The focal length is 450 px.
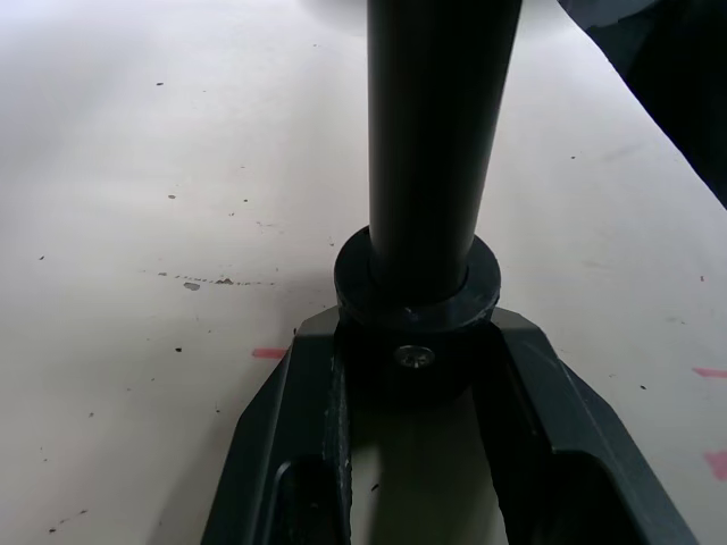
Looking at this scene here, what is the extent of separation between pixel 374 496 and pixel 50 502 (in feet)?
0.189

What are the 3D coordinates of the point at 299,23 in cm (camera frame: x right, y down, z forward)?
(-3.4, -12.9, 23.6)

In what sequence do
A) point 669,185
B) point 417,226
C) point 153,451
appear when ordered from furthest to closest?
point 669,185, point 153,451, point 417,226

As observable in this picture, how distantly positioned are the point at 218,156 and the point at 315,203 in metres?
0.042

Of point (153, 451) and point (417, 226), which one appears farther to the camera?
point (153, 451)

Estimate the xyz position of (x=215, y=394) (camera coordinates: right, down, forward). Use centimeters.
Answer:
(-3.1, 2.6, 9.3)

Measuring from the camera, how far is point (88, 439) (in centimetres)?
8.6

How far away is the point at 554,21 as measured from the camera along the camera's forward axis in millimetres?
256

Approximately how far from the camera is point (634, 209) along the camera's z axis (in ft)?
0.458

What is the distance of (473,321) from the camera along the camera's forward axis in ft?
0.231

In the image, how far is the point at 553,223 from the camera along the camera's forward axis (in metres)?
0.134

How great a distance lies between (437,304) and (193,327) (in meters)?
0.062

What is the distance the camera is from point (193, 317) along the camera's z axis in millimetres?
108

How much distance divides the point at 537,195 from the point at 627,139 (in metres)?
0.059

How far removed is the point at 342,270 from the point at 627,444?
0.050 m

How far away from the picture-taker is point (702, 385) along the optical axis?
9.8 cm

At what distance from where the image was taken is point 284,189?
0.465ft

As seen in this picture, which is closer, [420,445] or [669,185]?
[420,445]

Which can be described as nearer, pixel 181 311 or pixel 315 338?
pixel 315 338

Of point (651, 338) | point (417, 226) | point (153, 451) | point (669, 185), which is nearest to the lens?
point (417, 226)

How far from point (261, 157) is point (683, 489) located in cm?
14.2

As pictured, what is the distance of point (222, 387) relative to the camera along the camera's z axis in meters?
0.095

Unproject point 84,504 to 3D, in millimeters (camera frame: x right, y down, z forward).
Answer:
(-50, 42, 79)
